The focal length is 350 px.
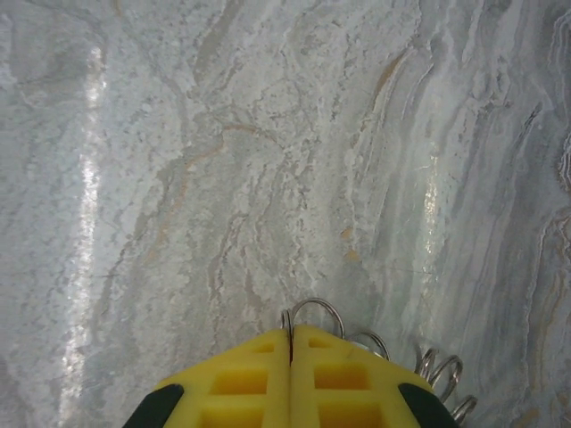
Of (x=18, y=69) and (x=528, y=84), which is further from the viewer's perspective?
(x=528, y=84)

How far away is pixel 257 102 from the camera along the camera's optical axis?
0.375 feet

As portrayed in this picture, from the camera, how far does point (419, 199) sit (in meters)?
0.120

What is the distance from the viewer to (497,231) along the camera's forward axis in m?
0.124

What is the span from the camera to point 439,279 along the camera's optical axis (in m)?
0.120

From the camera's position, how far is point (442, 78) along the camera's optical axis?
4.86 inches

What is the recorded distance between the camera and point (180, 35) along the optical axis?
0.368 feet

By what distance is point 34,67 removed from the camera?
10.6 cm

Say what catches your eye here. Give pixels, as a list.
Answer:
- thin metal ring (313,309)

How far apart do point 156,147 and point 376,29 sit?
0.085m

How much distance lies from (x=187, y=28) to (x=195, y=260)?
7.5 cm

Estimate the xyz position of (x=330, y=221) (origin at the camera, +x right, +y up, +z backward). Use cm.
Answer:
(1.5, -0.2, -11.6)

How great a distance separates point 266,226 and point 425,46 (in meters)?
0.085

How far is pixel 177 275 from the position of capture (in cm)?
10.9

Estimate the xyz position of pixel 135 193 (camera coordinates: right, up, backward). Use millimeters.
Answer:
(-47, 7, -108)

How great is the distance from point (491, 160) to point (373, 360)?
92 millimetres
